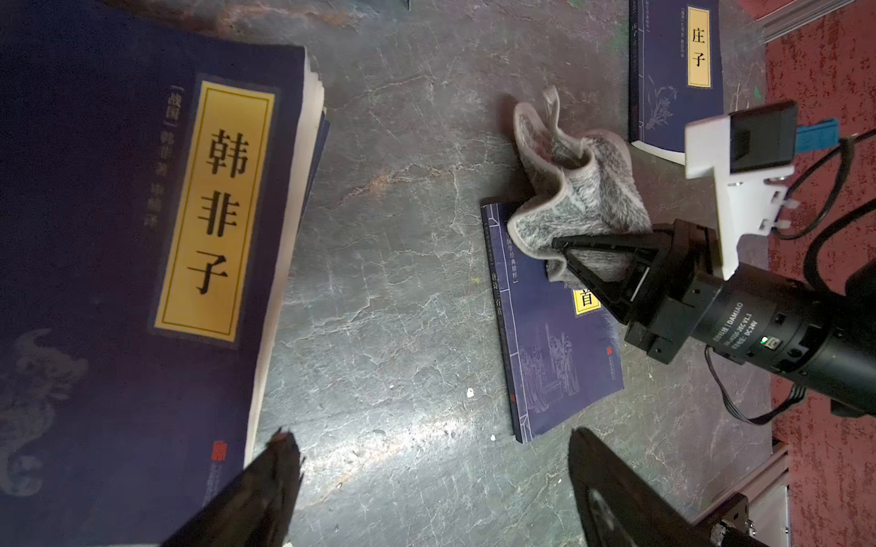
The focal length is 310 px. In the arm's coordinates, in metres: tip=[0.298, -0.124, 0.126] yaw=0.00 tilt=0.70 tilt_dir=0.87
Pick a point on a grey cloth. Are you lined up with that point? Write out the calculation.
Grey cloth: at (588, 200)
Spot straight below the gripper: (347, 364)
Offset right in the picture: about 0.159 m
Offset up in the picture: about 0.104 m
Picture right, in the arm's axes = (cos(yaw), sin(yaw)) = (cos(0.00), sin(0.00)) = (1.000, 0.000)
Picture up, in the arm's axes = (-sin(yaw), cos(yaw)) = (0.000, 1.000)
Move = offset right * picture right + offset up * picture up = 0.159 * (1.000, 0.000) + 0.104 * (0.000, 1.000) = (0.159, 0.104) m
Goal = tip + move = (0.298, -0.124) + (0.159, 0.104) = (0.457, -0.020) m
Distance to move = sqrt(0.159^2 + 0.104^2) = 0.190 m
Lined up (within 0.02 m)? 0.190 >= 0.02, so no
